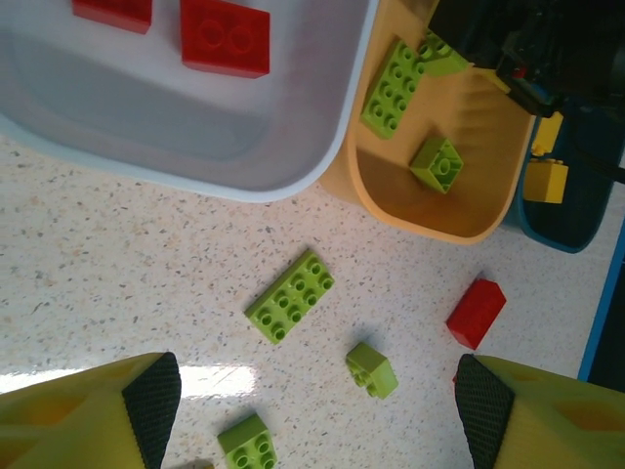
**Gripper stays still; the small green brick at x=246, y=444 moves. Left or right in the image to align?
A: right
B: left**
A: right

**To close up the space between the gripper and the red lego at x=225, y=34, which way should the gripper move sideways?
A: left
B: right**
A: left

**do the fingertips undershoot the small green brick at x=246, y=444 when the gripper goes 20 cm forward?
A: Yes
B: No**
B: No

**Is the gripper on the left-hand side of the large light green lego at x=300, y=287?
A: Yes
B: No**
B: No

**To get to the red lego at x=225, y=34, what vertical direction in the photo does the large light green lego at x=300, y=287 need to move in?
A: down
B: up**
B: up

